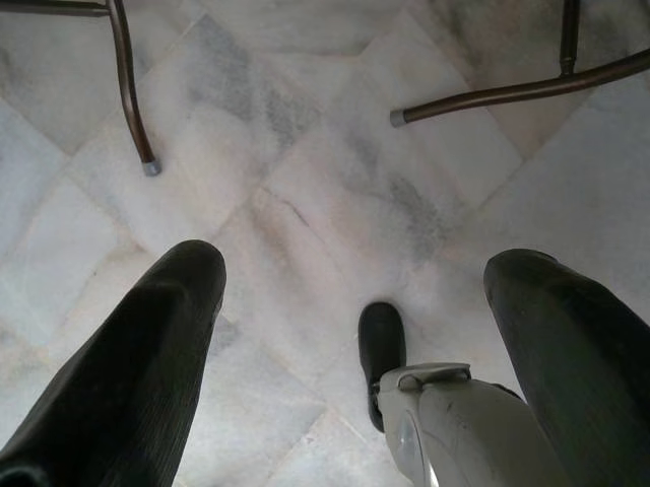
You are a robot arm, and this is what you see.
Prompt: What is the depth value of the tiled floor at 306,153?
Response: It's about 652 millimetres away.

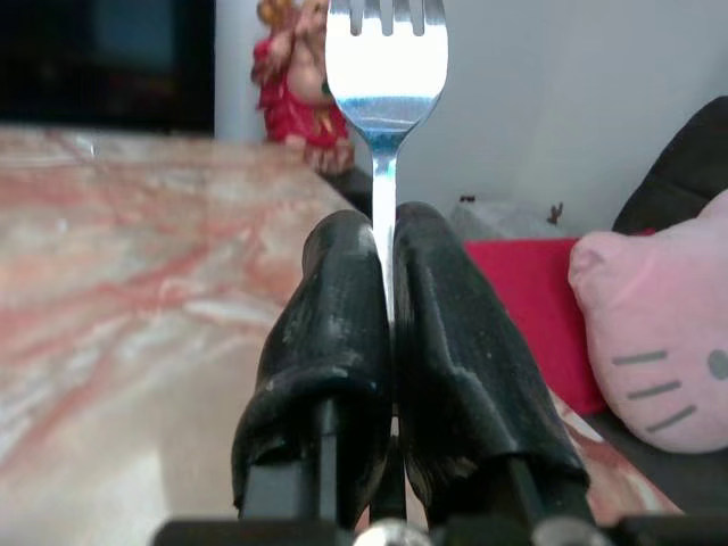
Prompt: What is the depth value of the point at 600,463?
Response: It's about 314 millimetres away.

